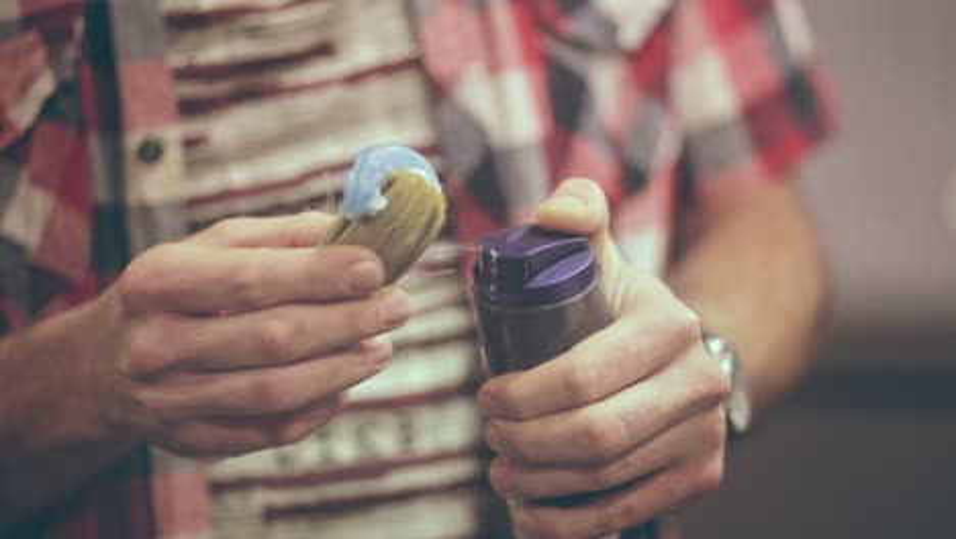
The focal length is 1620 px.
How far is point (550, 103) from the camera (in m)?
0.935
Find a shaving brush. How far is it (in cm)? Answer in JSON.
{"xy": [391, 207], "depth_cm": 60.9}
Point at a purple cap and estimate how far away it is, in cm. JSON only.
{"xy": [534, 268], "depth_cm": 62.0}
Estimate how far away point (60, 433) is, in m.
0.778
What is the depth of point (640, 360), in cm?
68.4
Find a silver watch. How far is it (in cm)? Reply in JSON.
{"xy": [738, 386], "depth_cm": 76.9}
